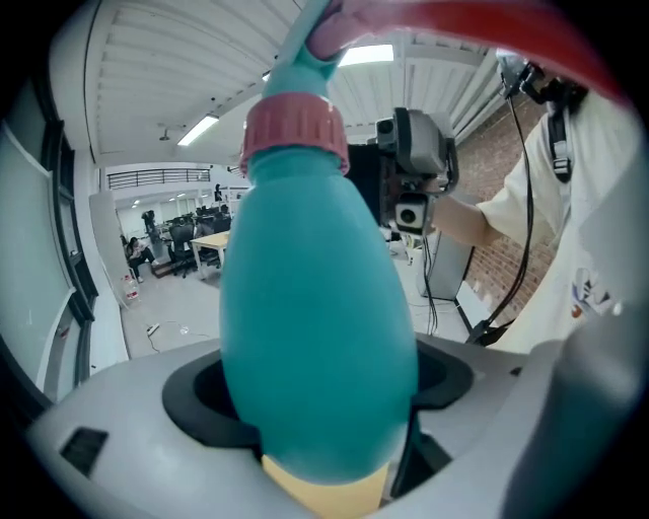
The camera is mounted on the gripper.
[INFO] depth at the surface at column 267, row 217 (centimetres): 6.1
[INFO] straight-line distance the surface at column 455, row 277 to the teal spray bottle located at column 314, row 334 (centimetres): 253.1
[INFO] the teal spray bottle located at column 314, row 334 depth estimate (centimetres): 5.1
